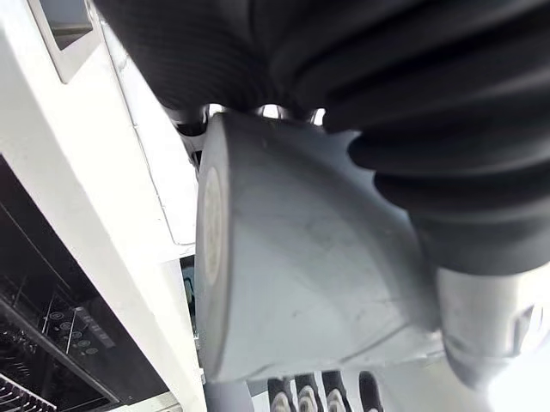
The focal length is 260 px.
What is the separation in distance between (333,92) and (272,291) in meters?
0.052

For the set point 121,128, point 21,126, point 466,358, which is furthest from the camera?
point 121,128

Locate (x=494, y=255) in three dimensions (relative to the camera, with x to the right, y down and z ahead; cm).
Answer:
(4.9, 1.0, 6.0)

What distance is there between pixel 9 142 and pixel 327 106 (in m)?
0.210

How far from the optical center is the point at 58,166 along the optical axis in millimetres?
215

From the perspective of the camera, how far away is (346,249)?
77 mm

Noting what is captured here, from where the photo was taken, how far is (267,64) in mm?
65

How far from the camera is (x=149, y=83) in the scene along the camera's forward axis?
80 mm

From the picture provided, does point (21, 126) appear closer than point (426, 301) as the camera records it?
No

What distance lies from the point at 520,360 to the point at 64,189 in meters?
0.294

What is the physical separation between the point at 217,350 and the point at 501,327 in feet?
0.252

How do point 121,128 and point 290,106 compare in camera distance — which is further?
point 121,128

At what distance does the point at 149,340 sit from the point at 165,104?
38.1 centimetres

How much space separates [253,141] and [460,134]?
0.050 meters

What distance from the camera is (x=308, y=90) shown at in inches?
2.39

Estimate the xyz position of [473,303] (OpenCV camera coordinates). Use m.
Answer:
(0.051, 0.024, 0.069)

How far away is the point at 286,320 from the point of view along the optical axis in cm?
7.4

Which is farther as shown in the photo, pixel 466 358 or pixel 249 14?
pixel 466 358

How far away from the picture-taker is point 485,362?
7.3cm

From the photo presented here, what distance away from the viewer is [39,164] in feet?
0.628

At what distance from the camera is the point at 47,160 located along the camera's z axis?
0.659ft

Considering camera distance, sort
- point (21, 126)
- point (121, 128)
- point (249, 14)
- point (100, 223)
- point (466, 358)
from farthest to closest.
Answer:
point (121, 128), point (100, 223), point (21, 126), point (466, 358), point (249, 14)

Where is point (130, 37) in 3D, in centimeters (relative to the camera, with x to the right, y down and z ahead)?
(-3.6, -4.1, 6.1)
